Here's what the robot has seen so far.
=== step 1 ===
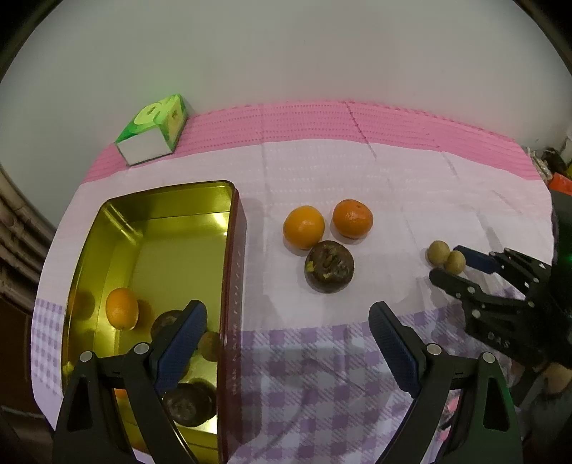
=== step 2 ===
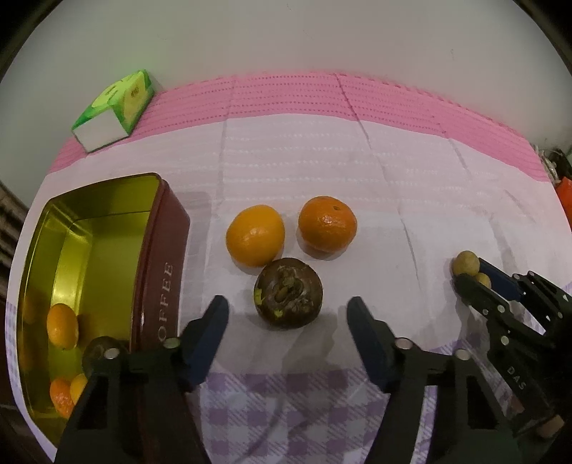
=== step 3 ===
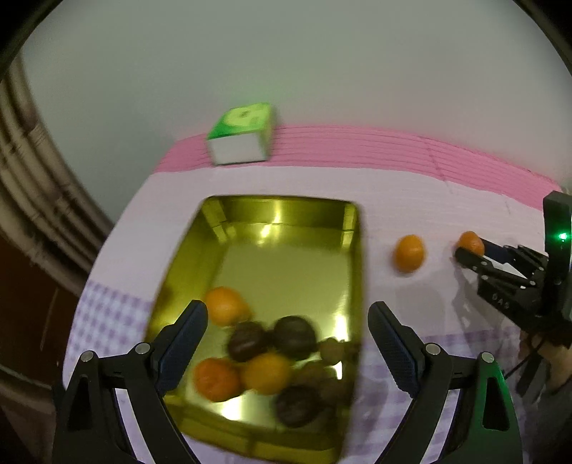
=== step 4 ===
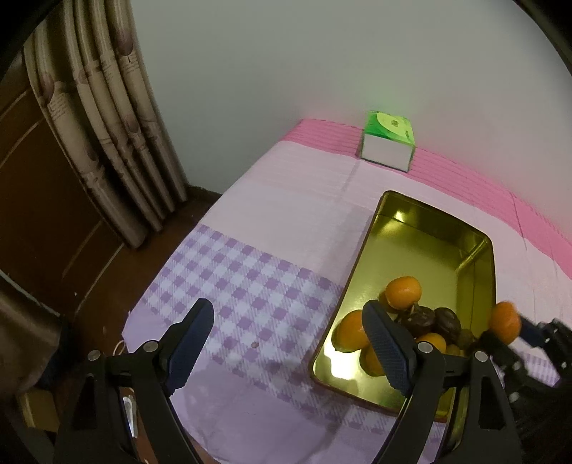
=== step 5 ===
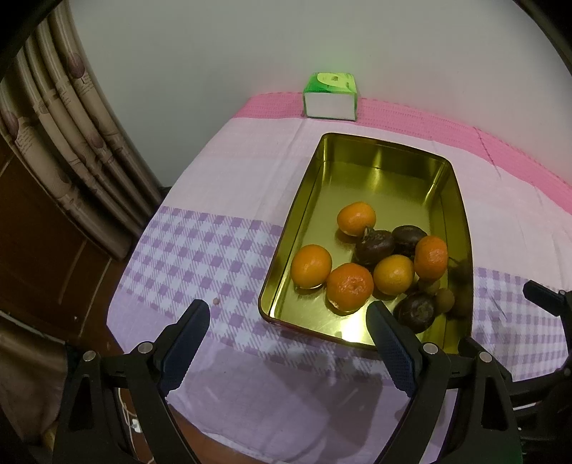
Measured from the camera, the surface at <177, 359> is 70 mm away.
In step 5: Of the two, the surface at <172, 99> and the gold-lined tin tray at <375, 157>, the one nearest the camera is the gold-lined tin tray at <375, 157>.
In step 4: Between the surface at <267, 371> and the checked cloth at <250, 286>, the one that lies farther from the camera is the checked cloth at <250, 286>.
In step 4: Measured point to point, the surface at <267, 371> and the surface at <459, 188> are 449 mm apart.
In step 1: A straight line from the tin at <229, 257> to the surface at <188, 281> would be 70 mm long.
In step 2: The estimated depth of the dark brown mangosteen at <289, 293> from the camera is 117 mm.
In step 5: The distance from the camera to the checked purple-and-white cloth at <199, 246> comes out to 244 mm.
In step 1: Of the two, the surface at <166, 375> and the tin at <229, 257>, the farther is the tin at <229, 257>.
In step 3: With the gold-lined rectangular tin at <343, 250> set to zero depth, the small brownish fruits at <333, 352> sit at -78 mm.
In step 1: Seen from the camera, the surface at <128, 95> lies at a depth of 285 mm.
